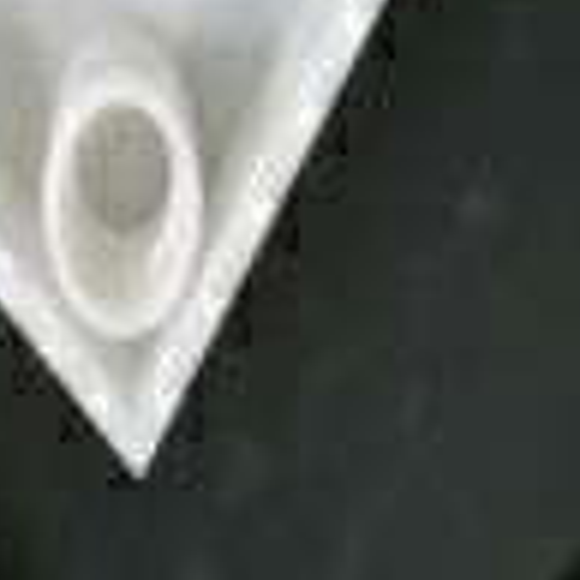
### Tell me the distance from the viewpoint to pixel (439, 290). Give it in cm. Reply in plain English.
Pixel (439, 290) appears at a camera distance of 23.8 cm.

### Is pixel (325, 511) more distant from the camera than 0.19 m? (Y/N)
Y

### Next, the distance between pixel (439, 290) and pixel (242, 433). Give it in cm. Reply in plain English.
In the real scene, pixel (439, 290) and pixel (242, 433) are separated by 5.3 cm, point to point.

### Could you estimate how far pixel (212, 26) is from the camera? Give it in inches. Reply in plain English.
Pixel (212, 26) has a depth from the camera of 8.3 in.

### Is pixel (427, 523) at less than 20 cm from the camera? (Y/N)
N

